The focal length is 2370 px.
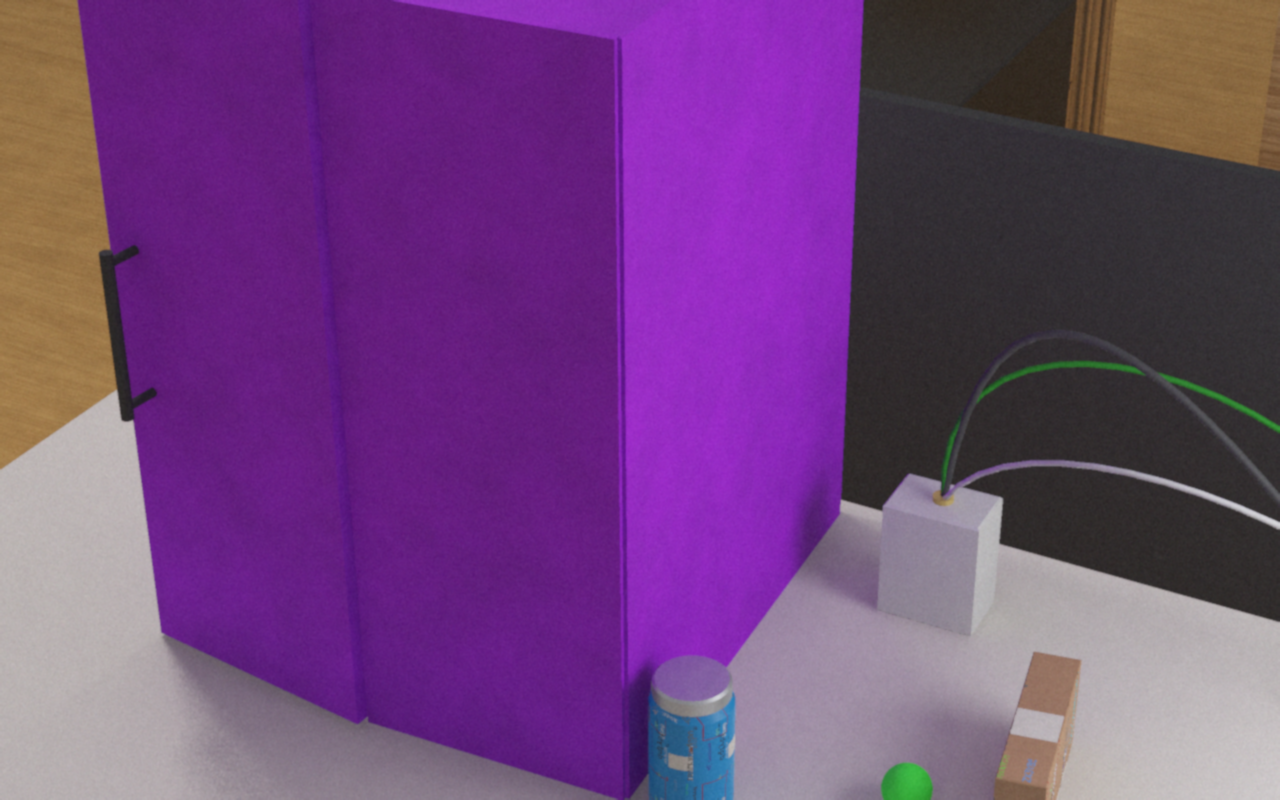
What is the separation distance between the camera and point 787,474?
2.033 meters

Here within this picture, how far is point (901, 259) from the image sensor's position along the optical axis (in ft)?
7.785

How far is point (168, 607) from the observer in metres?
2.016

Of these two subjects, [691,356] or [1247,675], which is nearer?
[691,356]

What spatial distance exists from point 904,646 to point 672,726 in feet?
1.052

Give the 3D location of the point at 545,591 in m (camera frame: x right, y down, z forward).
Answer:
(-0.071, 0.144, 1.782)

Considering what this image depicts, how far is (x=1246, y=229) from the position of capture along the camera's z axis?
2.177 metres

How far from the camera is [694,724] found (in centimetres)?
177.0

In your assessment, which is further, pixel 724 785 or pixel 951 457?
pixel 951 457

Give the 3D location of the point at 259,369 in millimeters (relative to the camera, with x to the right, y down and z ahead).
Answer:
(-290, -23, 1808)

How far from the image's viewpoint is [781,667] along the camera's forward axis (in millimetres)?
1997

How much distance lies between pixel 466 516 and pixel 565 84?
37.7 cm

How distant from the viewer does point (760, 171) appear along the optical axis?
71.42 inches

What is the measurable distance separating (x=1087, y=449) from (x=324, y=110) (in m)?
1.005

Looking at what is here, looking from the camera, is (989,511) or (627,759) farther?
(989,511)

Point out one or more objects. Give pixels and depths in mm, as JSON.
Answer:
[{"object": "box", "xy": [1040, 731], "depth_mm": 1790}]

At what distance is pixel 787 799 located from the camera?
1.850 meters

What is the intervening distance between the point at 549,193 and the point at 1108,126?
3213mm
